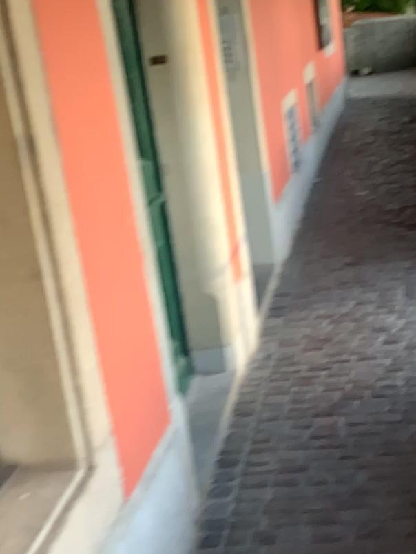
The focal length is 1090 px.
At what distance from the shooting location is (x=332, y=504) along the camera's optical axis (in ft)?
10.3

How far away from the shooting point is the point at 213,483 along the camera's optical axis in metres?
3.40

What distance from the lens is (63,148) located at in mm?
2362

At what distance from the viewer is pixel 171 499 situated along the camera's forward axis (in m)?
2.96

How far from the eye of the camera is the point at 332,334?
4.66 metres

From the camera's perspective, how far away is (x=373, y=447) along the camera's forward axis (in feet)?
11.5

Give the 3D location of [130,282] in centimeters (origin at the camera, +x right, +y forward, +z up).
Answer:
(-20, 281, -1)

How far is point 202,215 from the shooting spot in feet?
13.9

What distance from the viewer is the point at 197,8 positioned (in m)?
4.37

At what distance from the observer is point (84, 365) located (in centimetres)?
233
